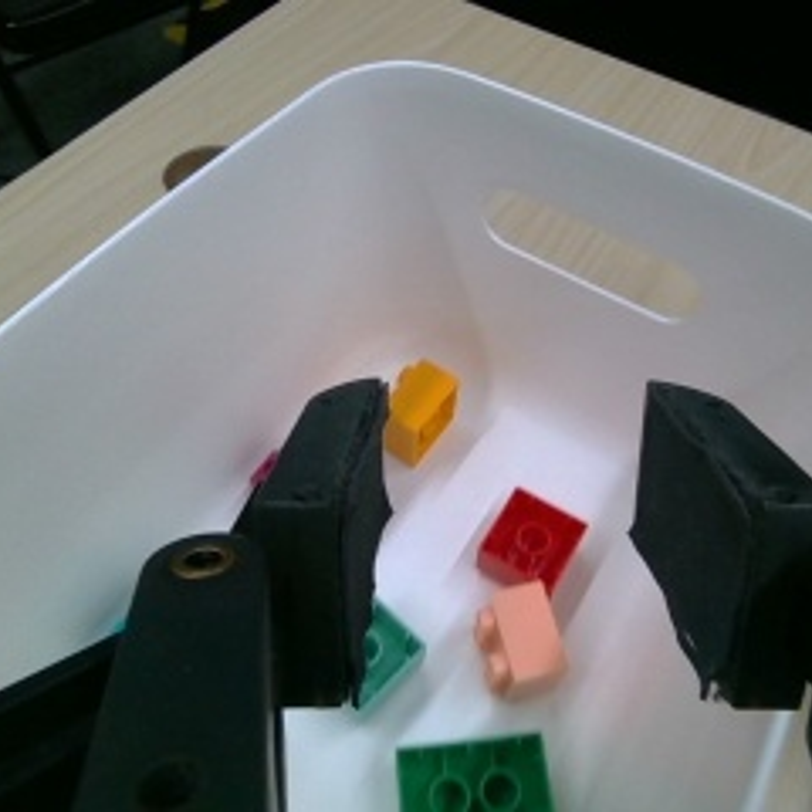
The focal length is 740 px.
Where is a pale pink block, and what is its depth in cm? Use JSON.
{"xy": [519, 637], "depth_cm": 24.9}
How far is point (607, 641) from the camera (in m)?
0.285
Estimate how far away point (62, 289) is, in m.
0.178
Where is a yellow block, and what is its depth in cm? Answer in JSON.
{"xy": [421, 411], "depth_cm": 29.7}
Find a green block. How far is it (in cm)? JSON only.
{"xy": [471, 776], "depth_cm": 23.1}
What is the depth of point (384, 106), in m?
0.243
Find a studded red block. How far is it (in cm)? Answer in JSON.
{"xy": [536, 539], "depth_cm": 28.1}
